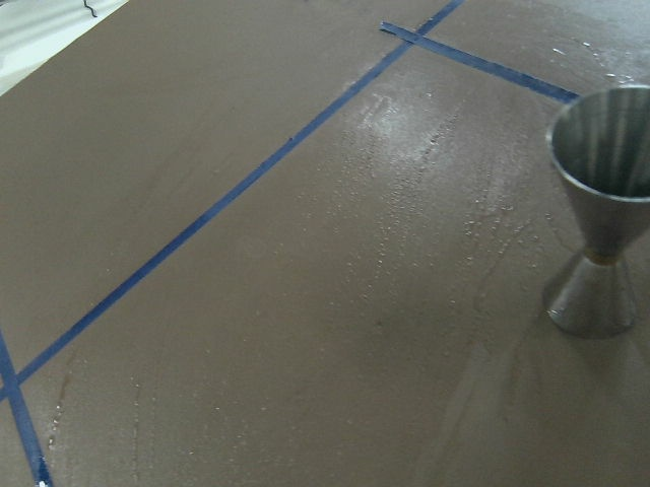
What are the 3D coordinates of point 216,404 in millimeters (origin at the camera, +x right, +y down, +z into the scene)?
(-63, 92, 273)

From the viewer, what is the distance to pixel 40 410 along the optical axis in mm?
310

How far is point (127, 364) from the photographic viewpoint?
30.7 centimetres

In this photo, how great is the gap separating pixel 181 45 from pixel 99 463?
16.11 inches

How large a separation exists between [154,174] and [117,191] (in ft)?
0.120

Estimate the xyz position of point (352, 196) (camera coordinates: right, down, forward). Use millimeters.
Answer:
(19, -34, 322)

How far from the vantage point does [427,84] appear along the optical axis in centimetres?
35.6

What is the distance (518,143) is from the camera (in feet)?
0.993

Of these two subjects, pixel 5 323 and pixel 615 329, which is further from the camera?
pixel 5 323

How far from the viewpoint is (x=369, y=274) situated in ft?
0.940

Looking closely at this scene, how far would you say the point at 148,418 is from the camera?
282 millimetres

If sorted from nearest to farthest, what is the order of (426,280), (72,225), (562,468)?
(562,468)
(426,280)
(72,225)

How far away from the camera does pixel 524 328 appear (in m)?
0.242

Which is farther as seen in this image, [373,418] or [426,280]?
[426,280]

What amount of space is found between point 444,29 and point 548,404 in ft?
0.980

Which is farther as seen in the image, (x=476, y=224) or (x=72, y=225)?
(x=72, y=225)

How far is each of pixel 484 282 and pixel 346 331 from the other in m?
0.082

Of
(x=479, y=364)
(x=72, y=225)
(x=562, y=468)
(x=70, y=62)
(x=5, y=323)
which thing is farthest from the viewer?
(x=70, y=62)

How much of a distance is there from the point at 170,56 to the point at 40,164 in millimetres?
171

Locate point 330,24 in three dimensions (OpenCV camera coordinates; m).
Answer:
(0.005, -0.205, 0.437)

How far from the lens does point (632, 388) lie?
213 mm

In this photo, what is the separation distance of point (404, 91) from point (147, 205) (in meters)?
0.222

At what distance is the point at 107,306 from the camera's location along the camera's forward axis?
1.112 feet
